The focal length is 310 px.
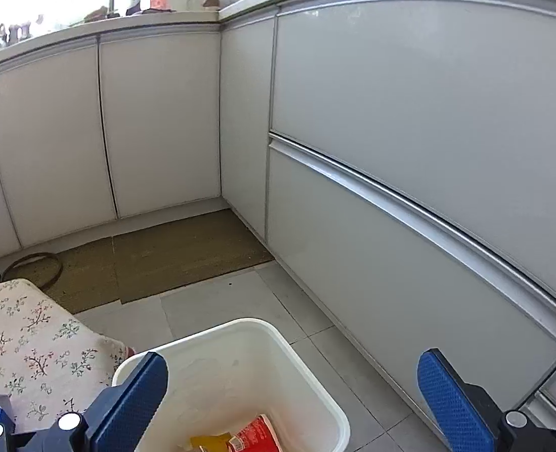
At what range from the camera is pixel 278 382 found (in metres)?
0.41

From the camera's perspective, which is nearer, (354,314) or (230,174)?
(354,314)

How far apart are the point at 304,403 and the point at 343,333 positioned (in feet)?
1.17

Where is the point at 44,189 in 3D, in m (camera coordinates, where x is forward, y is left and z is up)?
(0.838, 0.791, 0.156)

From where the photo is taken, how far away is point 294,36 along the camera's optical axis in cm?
57.5

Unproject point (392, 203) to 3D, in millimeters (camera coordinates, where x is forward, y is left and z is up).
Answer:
(457, -174, 38)

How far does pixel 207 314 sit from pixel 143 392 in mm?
731

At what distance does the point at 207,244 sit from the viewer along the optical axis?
3.460ft

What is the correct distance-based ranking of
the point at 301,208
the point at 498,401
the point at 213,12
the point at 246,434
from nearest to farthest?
the point at 498,401, the point at 246,434, the point at 301,208, the point at 213,12

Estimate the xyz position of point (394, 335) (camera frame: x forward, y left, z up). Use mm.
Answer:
(492, -203, -187)

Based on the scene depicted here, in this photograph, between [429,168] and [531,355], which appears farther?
[429,168]

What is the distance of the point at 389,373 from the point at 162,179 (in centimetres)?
94.8

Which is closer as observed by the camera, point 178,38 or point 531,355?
point 531,355

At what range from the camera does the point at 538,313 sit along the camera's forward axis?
0.833 ft

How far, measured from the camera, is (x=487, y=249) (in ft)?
1.04

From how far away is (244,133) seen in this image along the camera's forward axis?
89.9 centimetres

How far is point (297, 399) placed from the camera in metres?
0.36

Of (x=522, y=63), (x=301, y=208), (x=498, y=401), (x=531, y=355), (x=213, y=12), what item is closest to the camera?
(x=522, y=63)

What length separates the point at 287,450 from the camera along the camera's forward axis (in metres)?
0.44

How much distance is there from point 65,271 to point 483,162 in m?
1.16

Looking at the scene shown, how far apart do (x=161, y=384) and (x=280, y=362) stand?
1.049 ft

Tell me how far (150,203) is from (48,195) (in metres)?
0.39

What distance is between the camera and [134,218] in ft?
3.56
